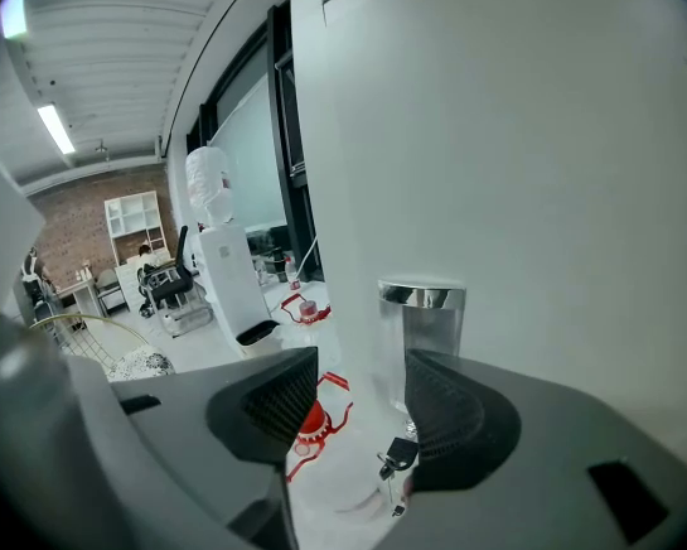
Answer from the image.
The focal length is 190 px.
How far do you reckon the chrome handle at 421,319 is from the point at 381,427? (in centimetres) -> 14.6 centimetres.
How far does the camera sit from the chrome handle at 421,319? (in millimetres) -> 94 millimetres.
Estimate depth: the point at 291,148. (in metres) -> 1.054 metres.
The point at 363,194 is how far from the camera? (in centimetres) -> 8.8 centimetres.
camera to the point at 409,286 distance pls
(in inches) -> 3.4 inches.
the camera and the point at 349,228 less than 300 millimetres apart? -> Yes.
